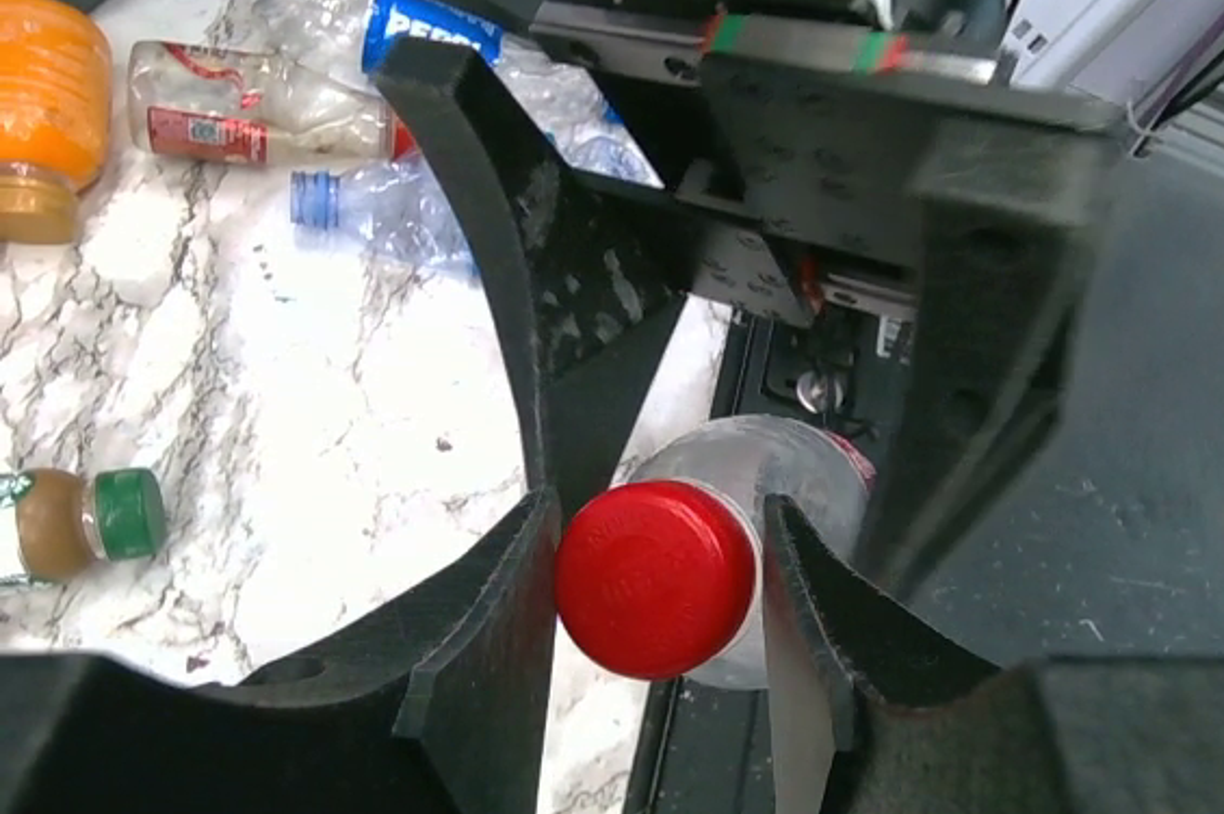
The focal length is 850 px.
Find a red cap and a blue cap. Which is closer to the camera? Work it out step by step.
Red cap: at (657, 557), depth ≈ 13.3 cm
Blue cap: at (310, 189), depth ≈ 46.4 cm
Depths: 13.3 < 46.4
Closer: red cap
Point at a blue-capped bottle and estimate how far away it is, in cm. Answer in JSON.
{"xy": [330, 16], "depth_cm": 53.3}
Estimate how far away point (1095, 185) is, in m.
0.105
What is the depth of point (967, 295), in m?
0.121
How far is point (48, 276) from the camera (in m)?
0.434
